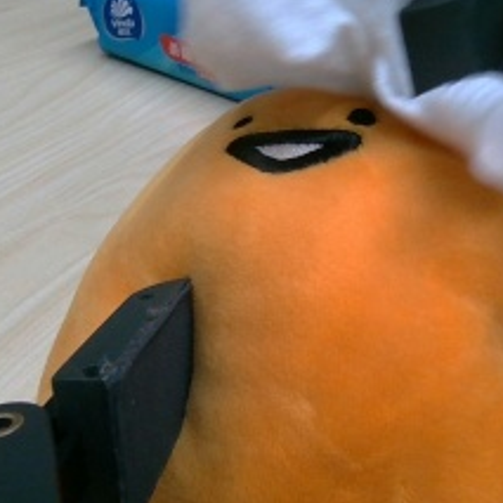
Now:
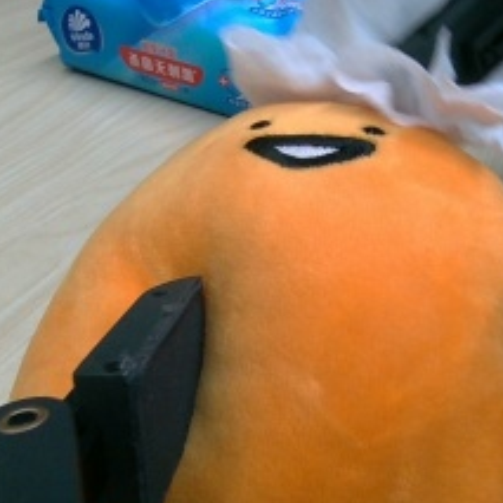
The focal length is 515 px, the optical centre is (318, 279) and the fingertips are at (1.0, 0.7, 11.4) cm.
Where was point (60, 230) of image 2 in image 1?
[99, 211]
